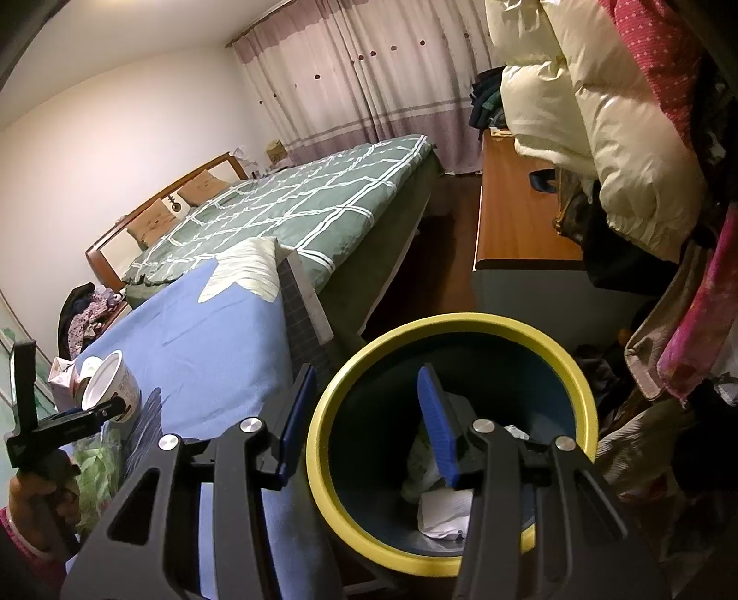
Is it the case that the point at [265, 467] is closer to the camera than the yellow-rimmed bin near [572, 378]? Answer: yes
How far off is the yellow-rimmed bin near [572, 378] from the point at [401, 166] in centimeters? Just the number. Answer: 134.6
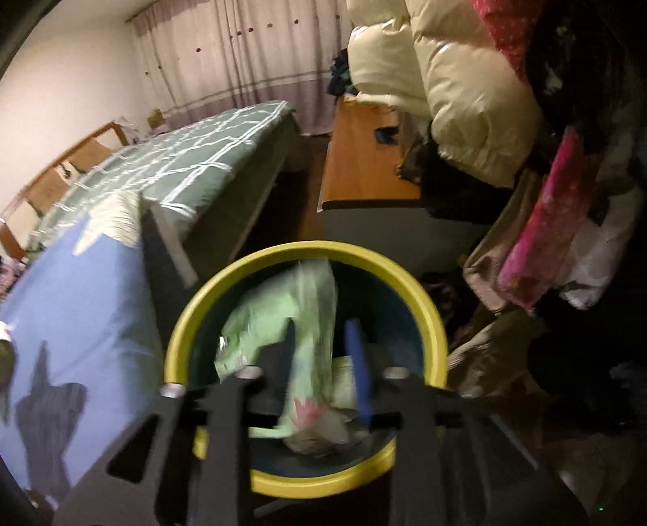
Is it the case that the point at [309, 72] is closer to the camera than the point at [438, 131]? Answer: no
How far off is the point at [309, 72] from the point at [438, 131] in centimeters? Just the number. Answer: 274.1
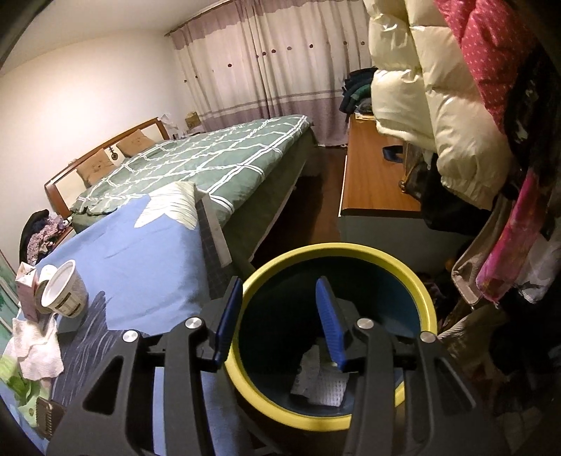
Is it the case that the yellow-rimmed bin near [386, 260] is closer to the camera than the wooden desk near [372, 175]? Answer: yes
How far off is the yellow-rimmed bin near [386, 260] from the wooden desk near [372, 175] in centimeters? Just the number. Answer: 53.9
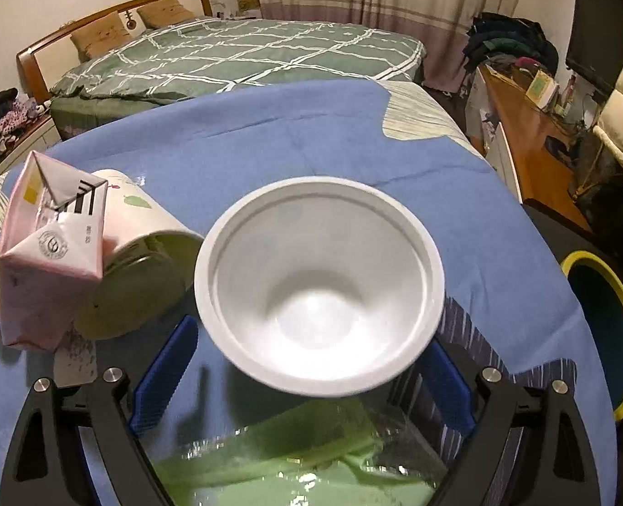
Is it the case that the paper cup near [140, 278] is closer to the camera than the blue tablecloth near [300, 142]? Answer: yes
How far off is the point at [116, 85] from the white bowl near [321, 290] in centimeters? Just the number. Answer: 140.8
